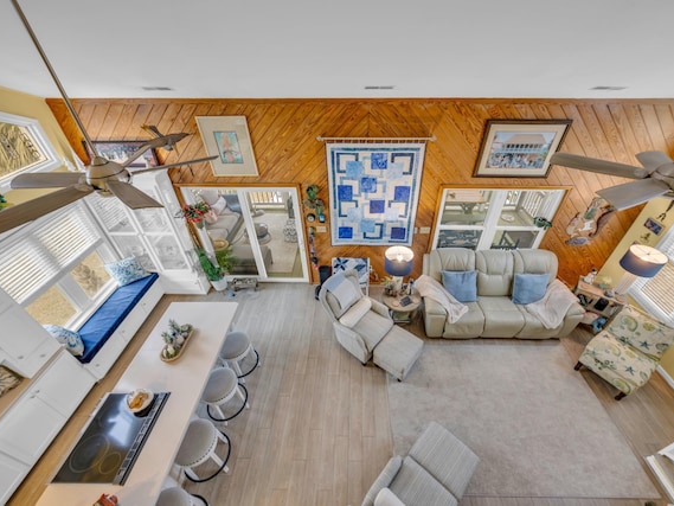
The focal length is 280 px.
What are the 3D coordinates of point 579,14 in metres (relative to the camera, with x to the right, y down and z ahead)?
(1.26, -1.24, 1.41)

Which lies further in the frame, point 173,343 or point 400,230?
point 400,230

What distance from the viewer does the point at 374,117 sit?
12.3 feet

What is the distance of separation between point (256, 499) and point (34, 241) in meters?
4.08

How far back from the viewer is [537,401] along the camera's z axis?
349 cm

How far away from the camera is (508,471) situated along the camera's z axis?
295 centimetres

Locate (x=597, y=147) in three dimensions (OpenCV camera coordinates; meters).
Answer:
(3.54, -1.43, 3.67)

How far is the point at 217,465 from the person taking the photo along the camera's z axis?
3178 mm

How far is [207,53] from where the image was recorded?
6.84 feet

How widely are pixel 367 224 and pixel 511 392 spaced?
3.08 metres

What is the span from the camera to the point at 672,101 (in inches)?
129

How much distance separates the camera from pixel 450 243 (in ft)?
16.1

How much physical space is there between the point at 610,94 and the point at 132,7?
4.53 meters

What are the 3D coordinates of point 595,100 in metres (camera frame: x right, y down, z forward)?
(3.25, -1.92, 3.40)

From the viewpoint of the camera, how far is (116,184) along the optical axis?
5.67 ft

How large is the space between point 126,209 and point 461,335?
558cm

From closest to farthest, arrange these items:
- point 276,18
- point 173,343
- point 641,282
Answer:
point 276,18, point 173,343, point 641,282

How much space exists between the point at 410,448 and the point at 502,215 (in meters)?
4.08

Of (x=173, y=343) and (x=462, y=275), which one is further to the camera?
(x=462, y=275)

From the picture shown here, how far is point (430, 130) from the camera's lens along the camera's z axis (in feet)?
12.4

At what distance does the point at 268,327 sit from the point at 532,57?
454cm

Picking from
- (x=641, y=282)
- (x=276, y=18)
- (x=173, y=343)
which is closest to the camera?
(x=276, y=18)
